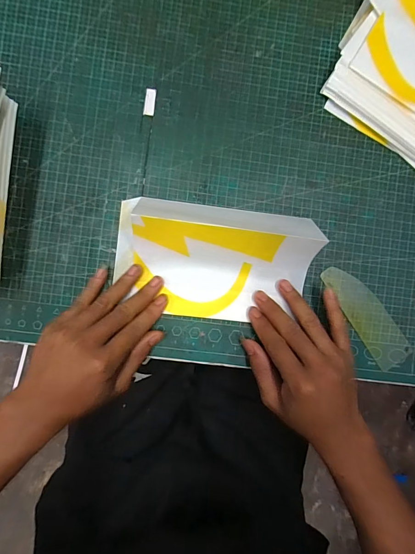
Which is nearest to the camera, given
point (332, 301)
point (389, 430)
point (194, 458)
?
point (332, 301)

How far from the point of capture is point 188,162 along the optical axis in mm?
349

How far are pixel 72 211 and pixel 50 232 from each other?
0.03 metres

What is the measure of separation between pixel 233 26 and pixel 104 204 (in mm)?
232

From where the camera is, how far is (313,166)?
1.181 feet

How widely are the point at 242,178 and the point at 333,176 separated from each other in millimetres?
100

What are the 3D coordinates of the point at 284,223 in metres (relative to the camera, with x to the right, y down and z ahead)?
(0.075, -0.053, 0.329)

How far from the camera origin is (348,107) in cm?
35.9

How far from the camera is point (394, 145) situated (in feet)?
1.20

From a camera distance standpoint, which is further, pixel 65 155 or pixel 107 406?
pixel 107 406

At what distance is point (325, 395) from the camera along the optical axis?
0.975ft

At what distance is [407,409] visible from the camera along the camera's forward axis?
3.668ft

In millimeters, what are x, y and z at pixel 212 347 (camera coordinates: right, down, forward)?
(5, 72, 348)

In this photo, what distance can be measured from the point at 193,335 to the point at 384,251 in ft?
0.73

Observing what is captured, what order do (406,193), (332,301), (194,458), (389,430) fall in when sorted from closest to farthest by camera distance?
(332,301) < (406,193) < (194,458) < (389,430)

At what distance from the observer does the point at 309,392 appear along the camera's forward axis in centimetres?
29.4

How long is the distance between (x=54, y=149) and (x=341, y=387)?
35.9 cm

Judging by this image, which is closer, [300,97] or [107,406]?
[300,97]

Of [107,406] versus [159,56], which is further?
[107,406]

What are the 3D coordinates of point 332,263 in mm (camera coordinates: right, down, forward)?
(133, -14, 360)

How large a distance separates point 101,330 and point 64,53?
0.925ft

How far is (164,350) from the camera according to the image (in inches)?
13.59

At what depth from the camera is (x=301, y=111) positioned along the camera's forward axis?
0.36 metres
